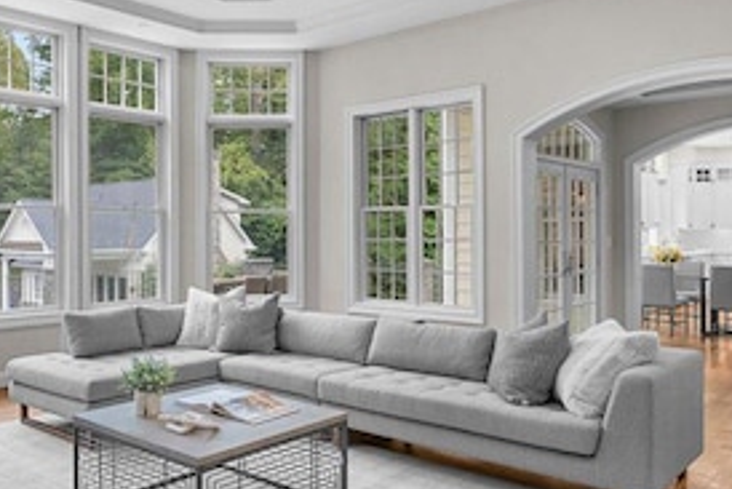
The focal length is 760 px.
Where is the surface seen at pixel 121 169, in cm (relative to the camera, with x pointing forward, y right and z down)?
(678, -227, -69)

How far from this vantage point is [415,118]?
6804 mm

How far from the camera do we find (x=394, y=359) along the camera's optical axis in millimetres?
4863

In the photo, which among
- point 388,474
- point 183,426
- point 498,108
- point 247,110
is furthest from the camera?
point 247,110

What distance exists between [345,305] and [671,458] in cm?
392

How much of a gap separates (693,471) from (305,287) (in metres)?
3.91

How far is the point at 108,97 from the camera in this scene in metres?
6.70

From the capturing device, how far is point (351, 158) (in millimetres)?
7135

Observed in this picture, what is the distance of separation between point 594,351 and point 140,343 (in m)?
3.16

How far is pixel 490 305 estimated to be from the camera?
20.8 ft

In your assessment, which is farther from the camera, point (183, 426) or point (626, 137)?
point (626, 137)

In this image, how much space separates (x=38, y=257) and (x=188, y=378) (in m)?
2.21

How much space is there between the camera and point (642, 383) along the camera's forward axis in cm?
343

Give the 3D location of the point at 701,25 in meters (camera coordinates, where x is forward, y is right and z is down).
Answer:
(5.27, 2.14, -1.43)

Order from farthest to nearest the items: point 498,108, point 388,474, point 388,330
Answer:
point 498,108 > point 388,330 > point 388,474

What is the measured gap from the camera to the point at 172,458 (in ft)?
9.73

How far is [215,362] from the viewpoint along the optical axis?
200 inches

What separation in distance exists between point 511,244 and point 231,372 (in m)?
2.49

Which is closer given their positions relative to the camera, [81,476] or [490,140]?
[81,476]

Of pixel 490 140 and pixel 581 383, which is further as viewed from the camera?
pixel 490 140

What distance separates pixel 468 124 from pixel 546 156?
94 centimetres

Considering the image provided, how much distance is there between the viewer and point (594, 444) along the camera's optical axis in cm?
352

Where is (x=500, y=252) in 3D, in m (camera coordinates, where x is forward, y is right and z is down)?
(6.26, 1.03, 0.06)
